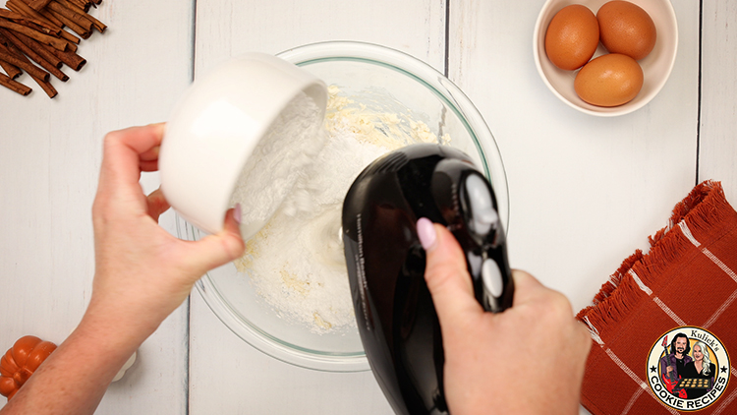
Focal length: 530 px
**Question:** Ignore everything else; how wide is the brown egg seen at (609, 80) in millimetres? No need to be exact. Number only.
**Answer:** 41

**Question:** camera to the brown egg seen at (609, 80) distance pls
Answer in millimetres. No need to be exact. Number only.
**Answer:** 420

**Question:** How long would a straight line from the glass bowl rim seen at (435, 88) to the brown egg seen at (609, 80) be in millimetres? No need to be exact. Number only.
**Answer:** 140

